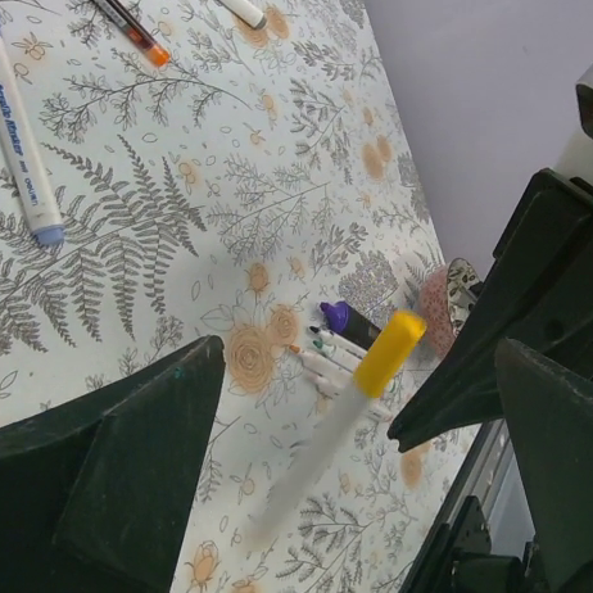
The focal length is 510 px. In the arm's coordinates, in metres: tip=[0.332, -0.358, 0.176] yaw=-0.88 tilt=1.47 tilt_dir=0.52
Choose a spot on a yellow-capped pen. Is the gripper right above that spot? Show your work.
Yellow-capped pen: pixel (284, 502)
Going straight down, the gripper lands at: (69, 415)
Gap right in the picture ≈ 0.148 m
Gap up in the picture ≈ -0.022 m
Picture right, in the arm's axes = (cos(yaw), sin(yaw)) = (cos(-0.88), sin(-0.88)) = (0.637, -0.771)
Picture up, in the arm's axes = (-sin(yaw), cos(yaw)) = (0.771, 0.637)
Move = gap right × picture right + gap up × picture up = 0.148 × (0.637, -0.771) + (-0.022) × (0.771, 0.637) = (0.077, -0.128) m
New position = tip + move = (0.332, -0.358) + (0.077, -0.128) = (0.409, -0.486) m
Distance to move = √(0.077² + (-0.128)²) = 0.149 m
Lined up (within 0.02 m)? 0.149 ≥ 0.02, so no
